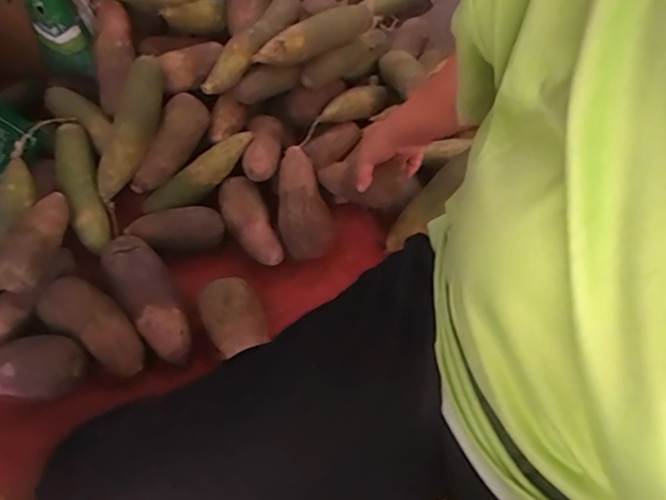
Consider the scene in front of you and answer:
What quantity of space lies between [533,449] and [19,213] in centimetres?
69.3

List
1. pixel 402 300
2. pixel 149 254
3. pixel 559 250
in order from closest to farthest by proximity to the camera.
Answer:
pixel 559 250
pixel 402 300
pixel 149 254

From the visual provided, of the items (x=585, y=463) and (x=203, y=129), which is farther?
(x=203, y=129)

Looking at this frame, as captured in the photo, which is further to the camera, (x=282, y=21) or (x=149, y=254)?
(x=282, y=21)

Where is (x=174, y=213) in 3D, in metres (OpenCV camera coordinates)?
(-0.251, -0.057, 0.780)

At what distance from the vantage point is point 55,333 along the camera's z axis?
0.64m

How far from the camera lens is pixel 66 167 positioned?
74.8 cm

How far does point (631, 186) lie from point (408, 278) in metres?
0.19

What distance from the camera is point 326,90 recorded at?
0.89 meters

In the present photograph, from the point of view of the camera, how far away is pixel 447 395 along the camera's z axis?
13.11 inches

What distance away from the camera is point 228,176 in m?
0.80

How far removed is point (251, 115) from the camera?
2.900ft

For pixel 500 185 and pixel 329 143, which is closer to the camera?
pixel 500 185

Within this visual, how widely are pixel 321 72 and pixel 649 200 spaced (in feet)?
2.37

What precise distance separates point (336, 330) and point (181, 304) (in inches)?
15.89

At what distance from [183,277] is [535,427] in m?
0.60

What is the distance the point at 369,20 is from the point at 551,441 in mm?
804

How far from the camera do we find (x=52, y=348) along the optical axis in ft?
2.03

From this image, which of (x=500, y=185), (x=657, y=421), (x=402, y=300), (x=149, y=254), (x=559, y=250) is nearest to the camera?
(x=657, y=421)

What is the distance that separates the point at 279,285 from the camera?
762mm

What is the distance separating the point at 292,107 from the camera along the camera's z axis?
0.88m

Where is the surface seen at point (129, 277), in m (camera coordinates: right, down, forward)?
(-0.290, 0.039, 0.690)

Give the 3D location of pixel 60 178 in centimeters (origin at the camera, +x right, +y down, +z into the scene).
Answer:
(-42.8, -11.2, 75.7)
